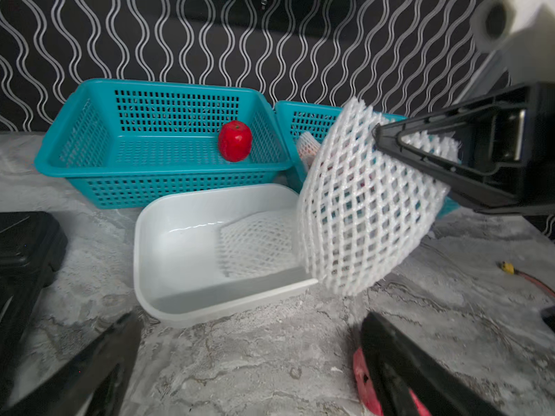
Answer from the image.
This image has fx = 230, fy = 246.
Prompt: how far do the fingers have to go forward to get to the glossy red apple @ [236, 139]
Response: 40.0 centimetres along the approach axis.

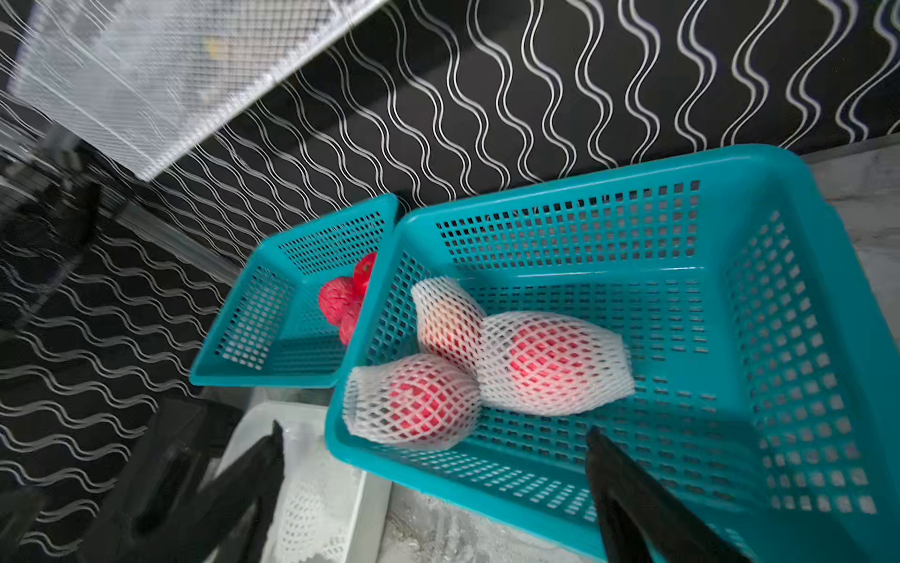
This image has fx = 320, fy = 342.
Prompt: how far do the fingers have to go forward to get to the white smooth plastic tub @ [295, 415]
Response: 21.2 centimetres along the approach axis.

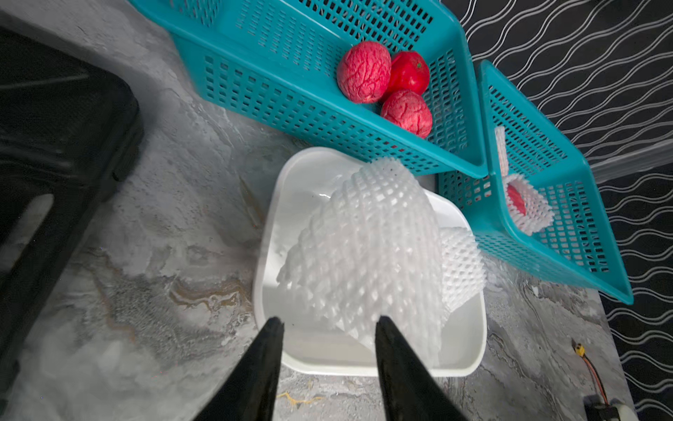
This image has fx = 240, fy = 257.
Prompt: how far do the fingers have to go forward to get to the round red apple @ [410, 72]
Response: 29.8 centimetres along the approach axis.

